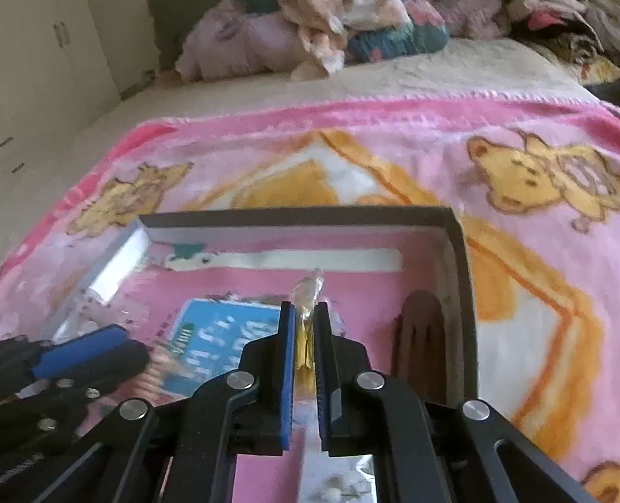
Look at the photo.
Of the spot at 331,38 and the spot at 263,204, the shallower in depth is the spot at 263,204.
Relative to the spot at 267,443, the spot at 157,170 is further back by 442 millimeters.
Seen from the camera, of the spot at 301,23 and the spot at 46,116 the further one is the spot at 46,116.
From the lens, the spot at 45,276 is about 338 millimeters away.
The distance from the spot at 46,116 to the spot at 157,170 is 2215 millimeters.
